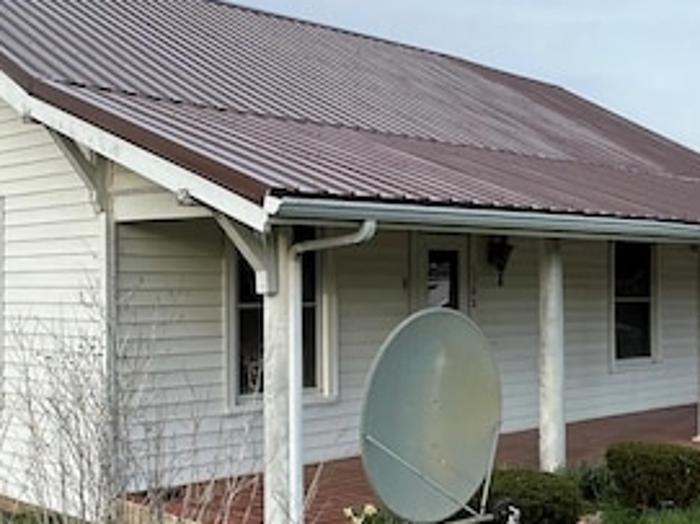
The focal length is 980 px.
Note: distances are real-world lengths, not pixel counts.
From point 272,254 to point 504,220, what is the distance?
1.63 meters

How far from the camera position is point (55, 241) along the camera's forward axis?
24.6 ft

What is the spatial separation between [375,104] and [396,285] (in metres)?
2.32

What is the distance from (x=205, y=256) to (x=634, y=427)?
600 cm

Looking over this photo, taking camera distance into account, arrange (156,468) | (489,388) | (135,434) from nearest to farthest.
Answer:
(156,468)
(489,388)
(135,434)

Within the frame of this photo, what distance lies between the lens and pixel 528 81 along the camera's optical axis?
59.0ft

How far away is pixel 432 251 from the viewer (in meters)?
10.0

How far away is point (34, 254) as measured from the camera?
25.3 ft

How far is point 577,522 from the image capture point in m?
6.57

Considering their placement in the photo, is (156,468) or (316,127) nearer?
(156,468)

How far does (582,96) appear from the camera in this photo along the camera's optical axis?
63.2ft

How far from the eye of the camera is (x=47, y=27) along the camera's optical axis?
8.75 m

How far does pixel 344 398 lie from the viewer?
28.9 feet

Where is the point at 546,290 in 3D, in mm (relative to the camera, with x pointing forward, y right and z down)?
(7925, 1522, 229)

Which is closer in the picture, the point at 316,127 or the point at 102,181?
the point at 102,181

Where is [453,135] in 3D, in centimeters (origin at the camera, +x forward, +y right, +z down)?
(1048, 105, -132)

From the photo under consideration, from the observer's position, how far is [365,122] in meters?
9.64

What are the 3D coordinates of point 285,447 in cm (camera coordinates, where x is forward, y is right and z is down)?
(597, -40, 115)

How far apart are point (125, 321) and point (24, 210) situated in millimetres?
1505

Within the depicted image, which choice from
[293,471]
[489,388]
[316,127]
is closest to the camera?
[489,388]

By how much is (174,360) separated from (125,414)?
12.2ft

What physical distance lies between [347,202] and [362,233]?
0.73ft

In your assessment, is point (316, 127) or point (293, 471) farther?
point (316, 127)
